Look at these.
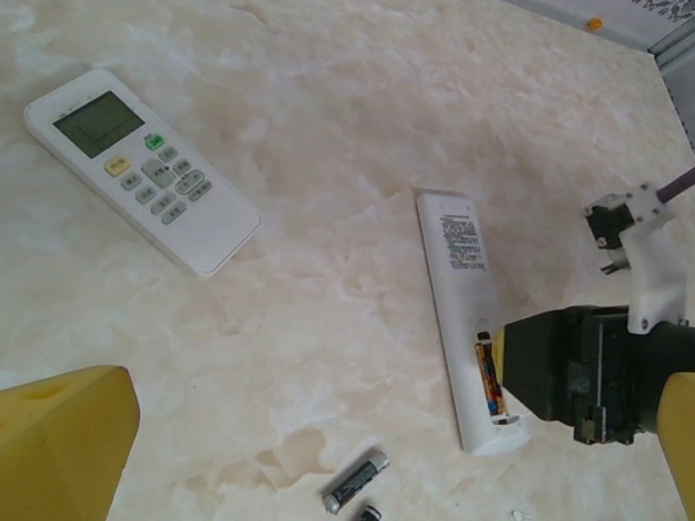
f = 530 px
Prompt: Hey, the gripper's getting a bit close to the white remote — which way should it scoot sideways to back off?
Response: left

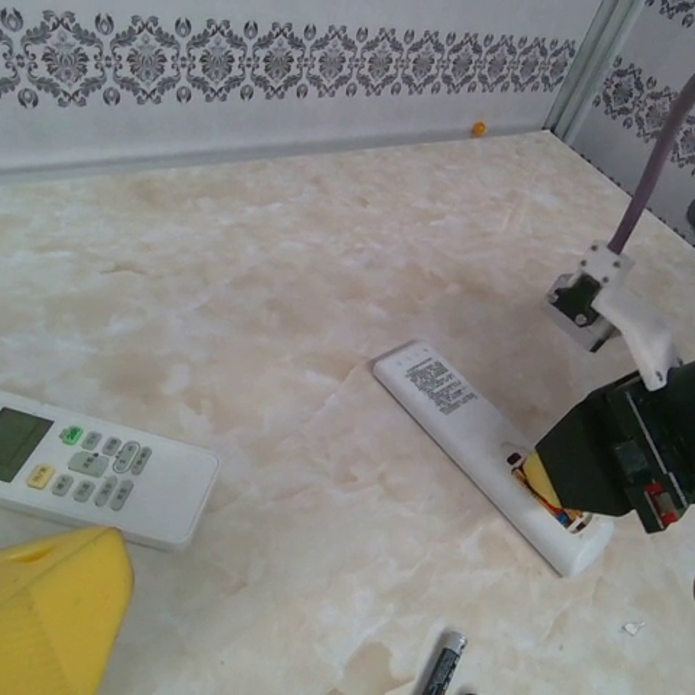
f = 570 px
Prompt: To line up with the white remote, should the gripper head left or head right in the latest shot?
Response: left

